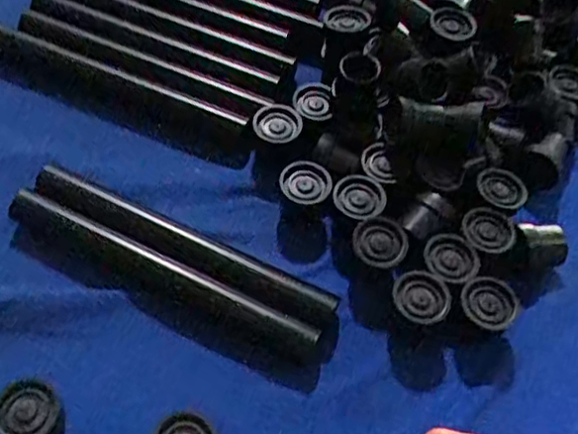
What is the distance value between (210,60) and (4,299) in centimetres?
23.5

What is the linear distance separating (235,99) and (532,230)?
23.1 centimetres

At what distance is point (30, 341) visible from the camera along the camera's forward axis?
374mm

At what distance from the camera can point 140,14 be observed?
50.2 cm

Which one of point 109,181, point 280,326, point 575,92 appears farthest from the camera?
point 575,92

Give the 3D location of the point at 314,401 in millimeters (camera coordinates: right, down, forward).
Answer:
(15, 112, 382)

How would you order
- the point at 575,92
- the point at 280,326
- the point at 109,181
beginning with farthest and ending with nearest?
1. the point at 575,92
2. the point at 109,181
3. the point at 280,326

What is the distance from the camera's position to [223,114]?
1.508 feet

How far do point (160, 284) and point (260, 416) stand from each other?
0.102 m

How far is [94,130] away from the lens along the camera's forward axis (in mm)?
447

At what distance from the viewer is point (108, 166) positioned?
43.1cm

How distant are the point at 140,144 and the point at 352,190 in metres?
0.154

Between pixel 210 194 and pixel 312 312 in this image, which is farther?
pixel 210 194

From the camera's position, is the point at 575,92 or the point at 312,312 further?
the point at 575,92

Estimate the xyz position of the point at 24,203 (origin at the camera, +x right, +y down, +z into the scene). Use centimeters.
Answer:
(-17.8, -0.9, 41.4)

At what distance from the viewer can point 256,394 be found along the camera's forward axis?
37.9 cm

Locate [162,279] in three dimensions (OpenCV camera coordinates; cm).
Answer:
(-8.1, 4.0, 39.7)

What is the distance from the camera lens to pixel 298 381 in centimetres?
38.5

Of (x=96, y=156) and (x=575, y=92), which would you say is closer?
(x=96, y=156)

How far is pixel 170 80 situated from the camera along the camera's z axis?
0.480 meters

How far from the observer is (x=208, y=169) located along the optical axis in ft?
1.474

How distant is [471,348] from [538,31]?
0.265m

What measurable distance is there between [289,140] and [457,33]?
0.489 ft
